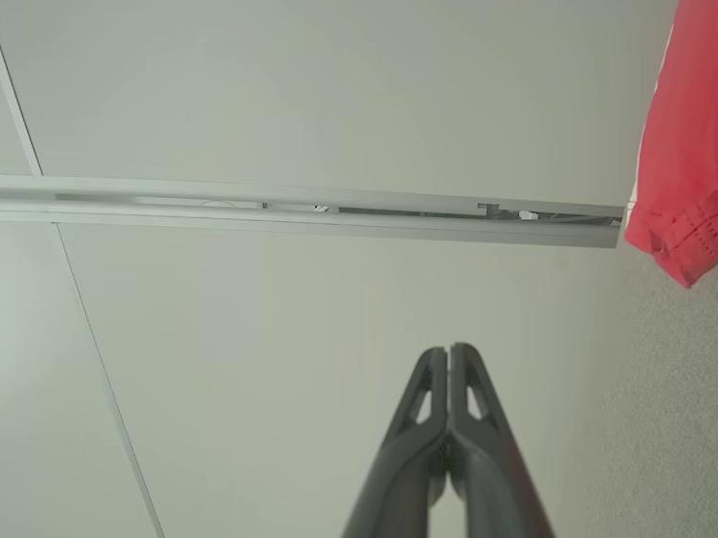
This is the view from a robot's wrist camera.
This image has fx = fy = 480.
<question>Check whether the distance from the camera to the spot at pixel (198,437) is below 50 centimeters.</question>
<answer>no</answer>
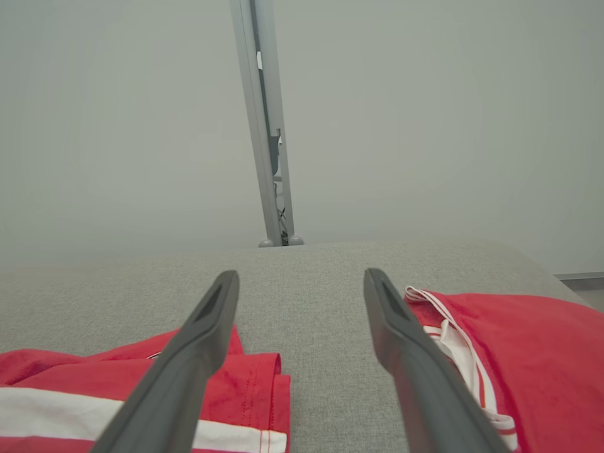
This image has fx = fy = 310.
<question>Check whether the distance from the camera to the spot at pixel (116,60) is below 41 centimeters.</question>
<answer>no</answer>
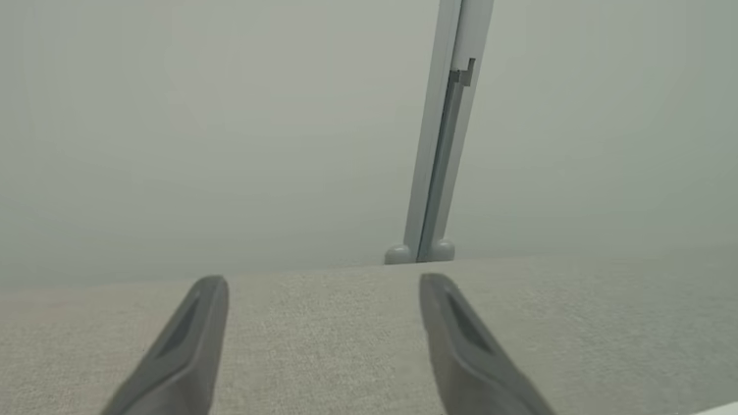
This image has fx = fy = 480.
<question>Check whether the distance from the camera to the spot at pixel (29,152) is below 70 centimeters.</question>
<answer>yes</answer>
